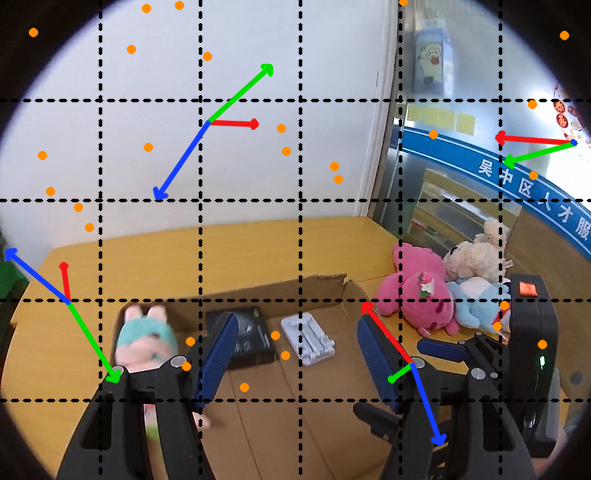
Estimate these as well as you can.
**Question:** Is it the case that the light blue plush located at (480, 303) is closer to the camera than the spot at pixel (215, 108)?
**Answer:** Yep

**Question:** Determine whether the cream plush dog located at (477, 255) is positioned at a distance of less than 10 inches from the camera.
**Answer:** Nope

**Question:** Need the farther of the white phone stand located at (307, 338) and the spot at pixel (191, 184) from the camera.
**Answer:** spot at pixel (191, 184)

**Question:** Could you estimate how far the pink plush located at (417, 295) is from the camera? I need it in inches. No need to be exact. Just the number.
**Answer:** 16

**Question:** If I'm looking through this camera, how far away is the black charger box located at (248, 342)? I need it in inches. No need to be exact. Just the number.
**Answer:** 13

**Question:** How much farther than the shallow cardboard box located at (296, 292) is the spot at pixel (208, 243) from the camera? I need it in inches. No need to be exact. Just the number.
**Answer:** 8

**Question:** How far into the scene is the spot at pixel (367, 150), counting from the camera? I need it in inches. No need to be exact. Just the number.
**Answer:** 32

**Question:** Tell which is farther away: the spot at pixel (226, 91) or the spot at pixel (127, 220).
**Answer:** spot at pixel (127, 220)

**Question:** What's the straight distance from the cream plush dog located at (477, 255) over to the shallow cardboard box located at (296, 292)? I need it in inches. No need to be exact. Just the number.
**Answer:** 17

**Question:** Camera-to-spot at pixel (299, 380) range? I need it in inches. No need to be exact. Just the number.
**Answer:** 13

